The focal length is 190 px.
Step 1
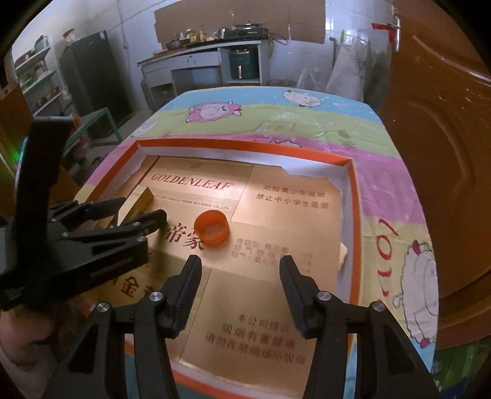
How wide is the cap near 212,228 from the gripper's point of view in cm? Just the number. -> 3.0
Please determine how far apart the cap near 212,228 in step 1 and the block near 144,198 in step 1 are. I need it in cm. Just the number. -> 9.4
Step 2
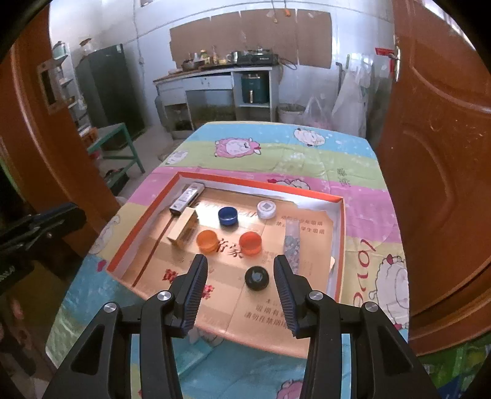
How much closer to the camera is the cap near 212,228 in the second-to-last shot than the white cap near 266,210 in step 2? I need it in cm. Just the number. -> 11.7
